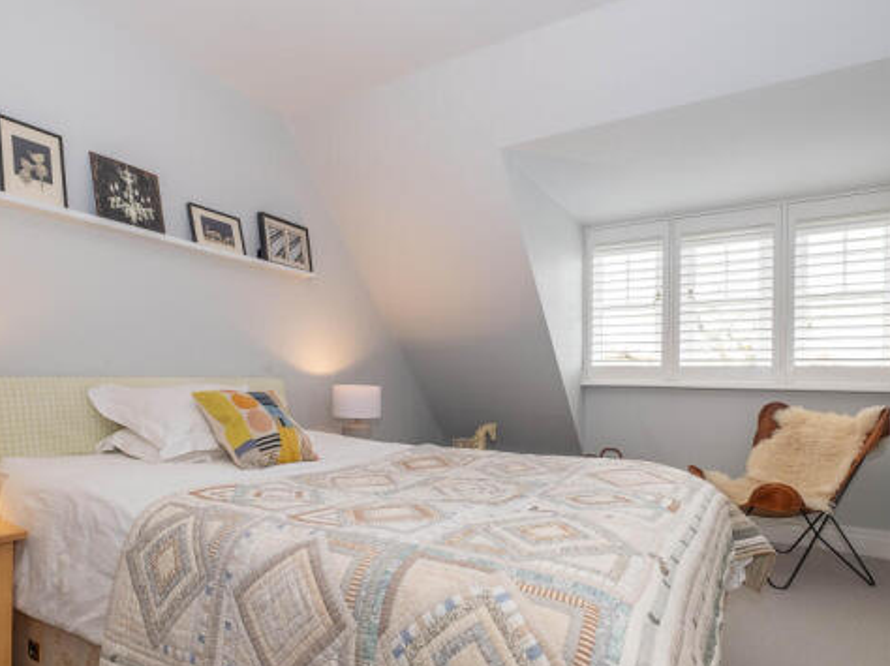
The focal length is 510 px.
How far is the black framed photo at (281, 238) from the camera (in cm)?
317.8
